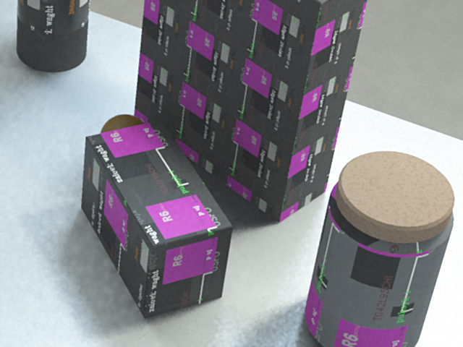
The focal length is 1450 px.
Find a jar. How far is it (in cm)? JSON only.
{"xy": [380, 251], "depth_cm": 94.1}
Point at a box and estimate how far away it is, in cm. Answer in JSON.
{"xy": [155, 218], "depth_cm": 99.9}
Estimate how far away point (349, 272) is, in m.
0.964
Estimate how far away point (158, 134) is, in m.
1.067
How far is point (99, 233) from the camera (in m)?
1.076
